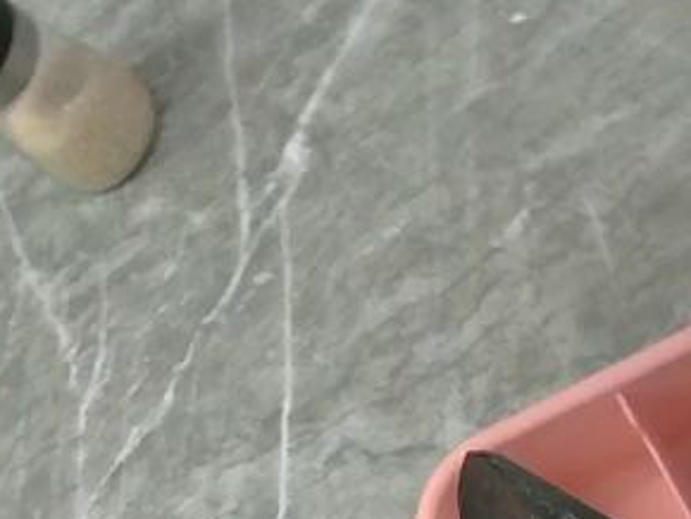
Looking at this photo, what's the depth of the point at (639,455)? 0.298 meters
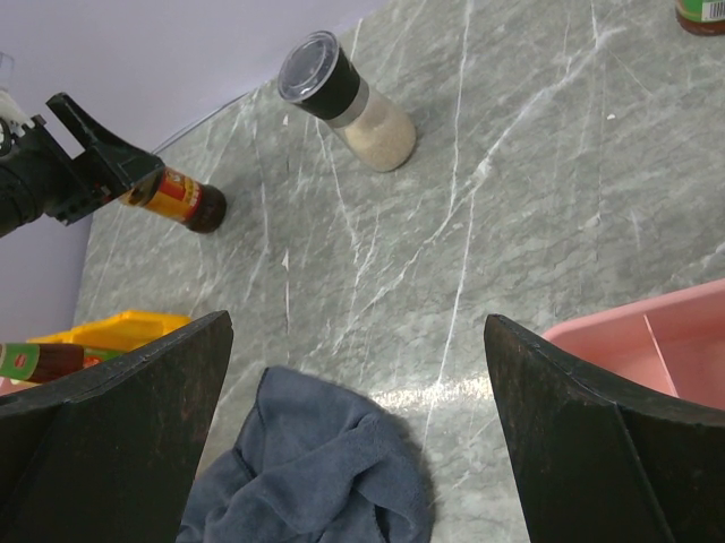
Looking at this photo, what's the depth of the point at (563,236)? 0.328 meters
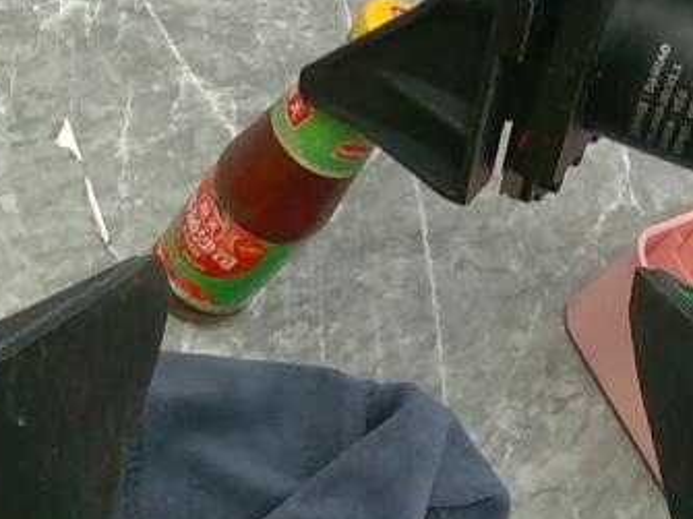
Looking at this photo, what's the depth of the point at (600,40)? 0.210 meters
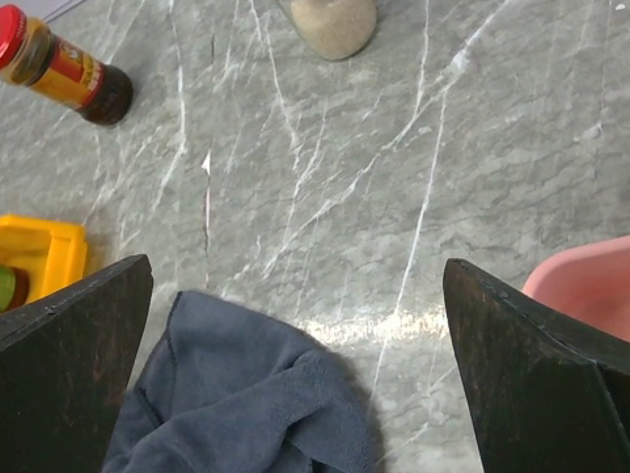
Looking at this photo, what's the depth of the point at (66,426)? 0.104 meters
